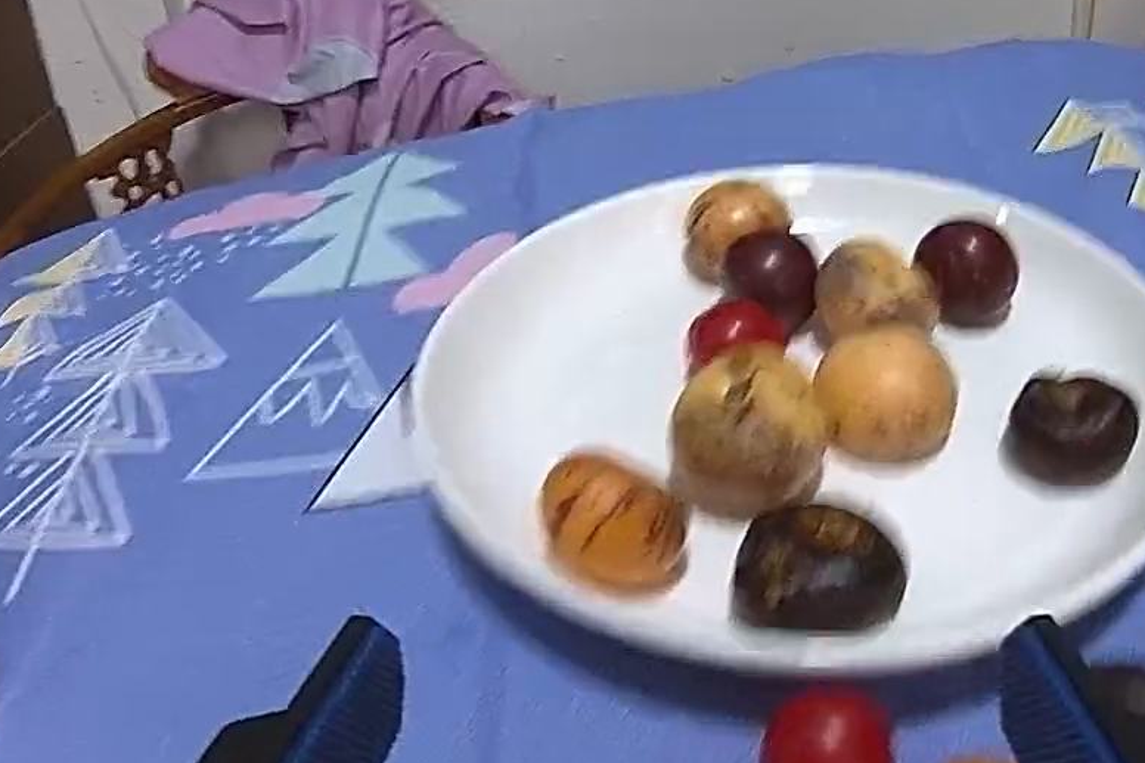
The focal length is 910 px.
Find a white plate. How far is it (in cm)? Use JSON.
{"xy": [561, 346], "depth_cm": 33.3}
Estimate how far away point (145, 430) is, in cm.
32.6
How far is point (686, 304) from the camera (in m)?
0.355
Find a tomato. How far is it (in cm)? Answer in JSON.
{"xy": [824, 731], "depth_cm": 18.5}
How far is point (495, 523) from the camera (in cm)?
23.8
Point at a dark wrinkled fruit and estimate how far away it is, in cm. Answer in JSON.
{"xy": [815, 571], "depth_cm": 21.4}
